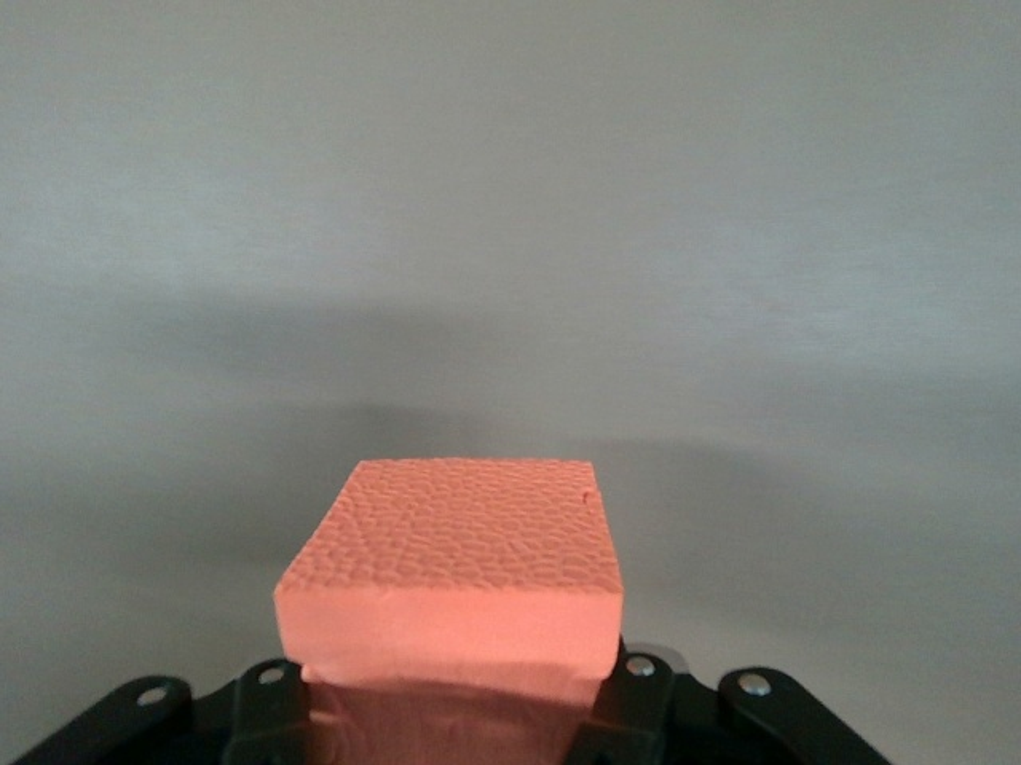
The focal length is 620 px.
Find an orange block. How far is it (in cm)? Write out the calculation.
Location: (455, 558)
Edges: (293, 557), (623, 586)
Apparent span = √((623 − 293)² + (586 − 557)²) = 331 px
True span ≈ 6.3 cm
Distance = focal length × true span / apparent span = 620 × 6.3 / 331 = 11.8 cm
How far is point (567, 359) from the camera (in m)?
0.28
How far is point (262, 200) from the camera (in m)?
0.28
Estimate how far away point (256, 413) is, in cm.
28.5
